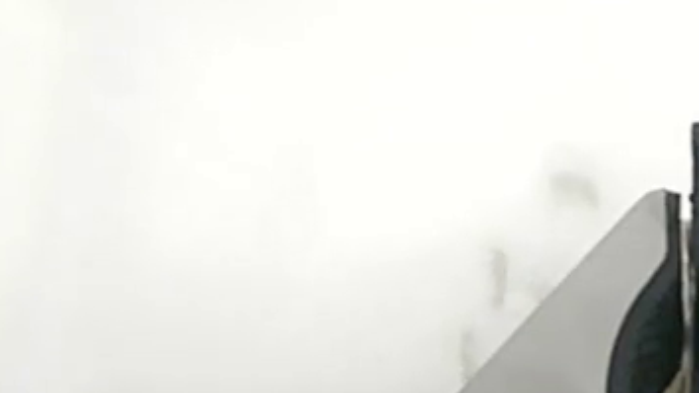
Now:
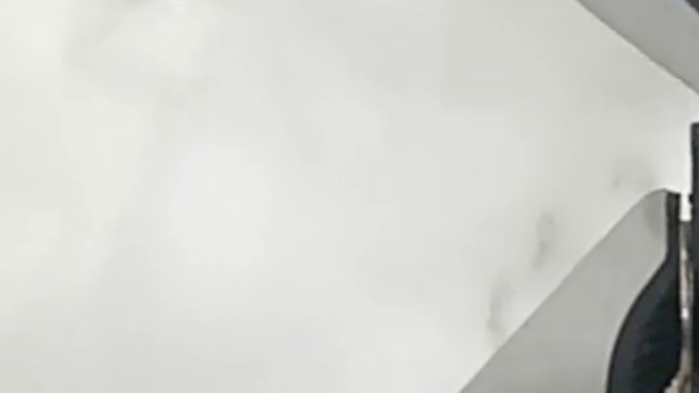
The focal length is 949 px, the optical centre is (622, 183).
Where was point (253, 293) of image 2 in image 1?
[216, 277]
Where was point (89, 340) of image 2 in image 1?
[18, 338]
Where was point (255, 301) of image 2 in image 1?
[219, 286]
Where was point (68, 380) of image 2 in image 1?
out of view
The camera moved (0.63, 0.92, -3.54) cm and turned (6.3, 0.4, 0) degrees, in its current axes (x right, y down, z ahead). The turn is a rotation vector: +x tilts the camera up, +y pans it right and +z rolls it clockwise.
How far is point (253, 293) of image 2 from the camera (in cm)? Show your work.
Same point in image 1: (216, 277)
Lens distortion: small
With the camera's turn undone = (216, 277) rotated by (-6.3, -0.4, 0) degrees = (201, 384)
Parallax in y = 384 − 293 = 91 px
Pixels from centre = 384 − 183 = 201 px
Depth = (focal length × move down − pixels from centre × move ahead) ÷ parallax = (949 × 0.92 − 201 × (-3.54)) ÷ 91 = (873.08 − (-711.54)) ÷ 91 = 1584.62 ÷ 91 = 17.4 cm
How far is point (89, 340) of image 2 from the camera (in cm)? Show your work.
Same point in image 1: (18, 338)
Lens distortion: too large to triangulate
Estimated depth ≈ 16.7 cm
